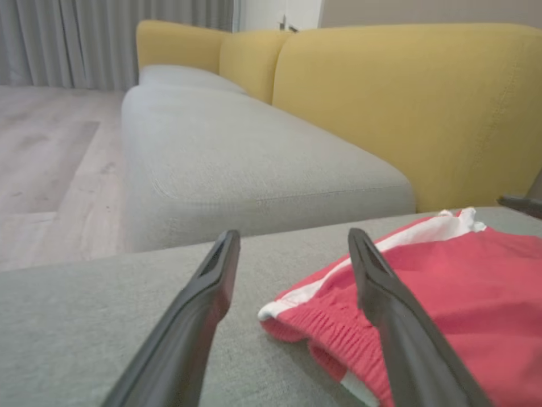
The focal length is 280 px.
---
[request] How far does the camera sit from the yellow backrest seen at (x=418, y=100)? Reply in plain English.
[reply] The distance from the camera to the yellow backrest seen at (x=418, y=100) is 652 mm.
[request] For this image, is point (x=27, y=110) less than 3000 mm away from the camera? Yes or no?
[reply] yes
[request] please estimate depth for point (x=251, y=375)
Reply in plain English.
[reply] From the lens, point (x=251, y=375) is about 138 mm away.
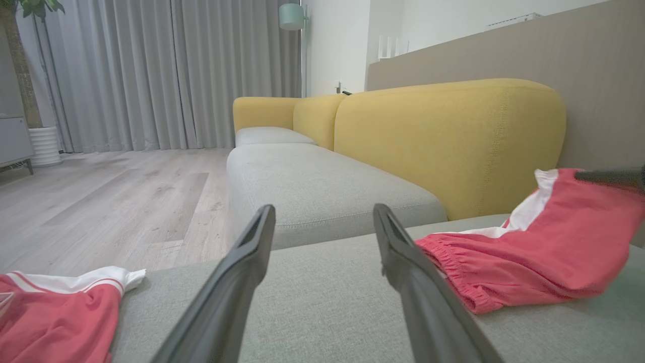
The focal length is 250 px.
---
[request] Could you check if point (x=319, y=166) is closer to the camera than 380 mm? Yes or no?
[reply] no
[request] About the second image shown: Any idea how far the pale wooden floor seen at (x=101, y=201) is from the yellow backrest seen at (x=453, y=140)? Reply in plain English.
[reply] A string stretched from the pale wooden floor seen at (x=101, y=201) to the yellow backrest seen at (x=453, y=140) would measure 1948 mm.
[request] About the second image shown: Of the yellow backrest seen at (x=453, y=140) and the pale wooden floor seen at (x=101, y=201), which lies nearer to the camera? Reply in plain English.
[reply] Of the yellow backrest seen at (x=453, y=140) and the pale wooden floor seen at (x=101, y=201), the camera is closer to the yellow backrest.
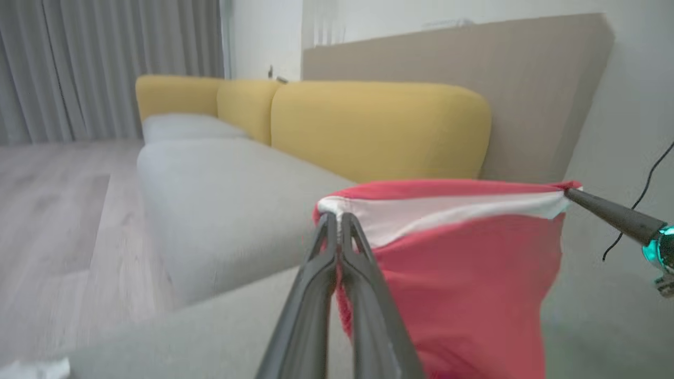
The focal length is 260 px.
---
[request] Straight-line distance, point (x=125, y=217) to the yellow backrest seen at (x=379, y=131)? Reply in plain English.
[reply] In the real scene, point (x=125, y=217) and the yellow backrest seen at (x=379, y=131) are separated by 1268 mm, point to point.
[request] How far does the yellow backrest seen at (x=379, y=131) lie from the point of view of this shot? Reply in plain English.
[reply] The camera sees the yellow backrest seen at (x=379, y=131) at a depth of 859 mm.
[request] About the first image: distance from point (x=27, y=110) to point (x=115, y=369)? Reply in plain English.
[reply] Going straight from point (x=27, y=110) to point (x=115, y=369) covers 2508 mm.
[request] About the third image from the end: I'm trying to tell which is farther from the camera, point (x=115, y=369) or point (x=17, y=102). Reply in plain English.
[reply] Ranking point (x=115, y=369) and point (x=17, y=102) by depth, the farther comes out as point (x=17, y=102).
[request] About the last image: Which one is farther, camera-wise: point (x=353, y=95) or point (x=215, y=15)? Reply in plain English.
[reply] Comparing point (x=353, y=95) with point (x=215, y=15), the object at greater depth is point (x=215, y=15).
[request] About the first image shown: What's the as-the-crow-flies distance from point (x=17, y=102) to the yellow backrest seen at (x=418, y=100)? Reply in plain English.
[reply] Point (x=17, y=102) and the yellow backrest seen at (x=418, y=100) are 2710 mm apart.
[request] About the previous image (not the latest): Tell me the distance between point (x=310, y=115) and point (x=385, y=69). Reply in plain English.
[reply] Straight-line distance, point (x=310, y=115) to point (x=385, y=69): 725 mm.
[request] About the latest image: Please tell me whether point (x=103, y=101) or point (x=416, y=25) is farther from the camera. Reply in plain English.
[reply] Of the pair point (x=103, y=101) and point (x=416, y=25), the one farther out is point (x=103, y=101).
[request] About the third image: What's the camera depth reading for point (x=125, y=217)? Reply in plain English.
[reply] From where the picture was taken, point (x=125, y=217) is about 1221 mm away.
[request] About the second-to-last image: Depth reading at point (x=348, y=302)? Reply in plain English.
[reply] The camera is separated from point (x=348, y=302) by 261 mm.
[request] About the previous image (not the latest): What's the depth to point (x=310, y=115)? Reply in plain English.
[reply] The camera is separated from point (x=310, y=115) by 2073 mm.
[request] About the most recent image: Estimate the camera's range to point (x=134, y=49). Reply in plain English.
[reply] As far as I can tell, point (x=134, y=49) is 2570 mm from the camera.
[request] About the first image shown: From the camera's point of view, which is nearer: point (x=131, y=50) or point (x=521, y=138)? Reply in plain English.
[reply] From the camera's viewpoint, the closer of point (x=131, y=50) and point (x=521, y=138) is point (x=521, y=138).
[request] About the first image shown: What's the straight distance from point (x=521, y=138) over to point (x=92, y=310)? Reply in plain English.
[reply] Between point (x=521, y=138) and point (x=92, y=310), the distance is 761 mm.
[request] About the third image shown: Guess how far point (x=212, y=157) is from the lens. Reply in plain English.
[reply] Point (x=212, y=157) is at a depth of 971 mm.
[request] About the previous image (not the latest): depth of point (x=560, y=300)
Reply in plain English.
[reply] The distance from the camera to point (x=560, y=300) is 262 mm.
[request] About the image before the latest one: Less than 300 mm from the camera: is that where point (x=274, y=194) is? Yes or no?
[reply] no
